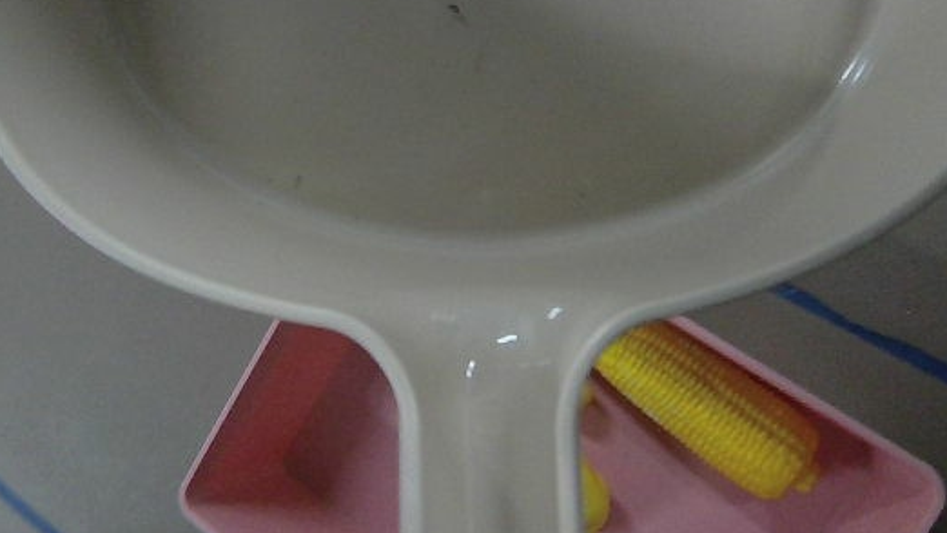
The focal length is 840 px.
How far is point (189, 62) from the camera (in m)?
0.207
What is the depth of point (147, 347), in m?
0.619
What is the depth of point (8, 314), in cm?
66.1
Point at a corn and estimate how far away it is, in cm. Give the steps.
Pixel: (732, 421)
Edge pixels: (687, 447), (742, 370)
Size in the image = √((742 − 687)² + (447 − 370)²) = 95 px
True size ≈ 5.1 cm
Depth = focal length × true size ÷ size in the image = 840 × 5.1 ÷ 95 = 45.1 cm
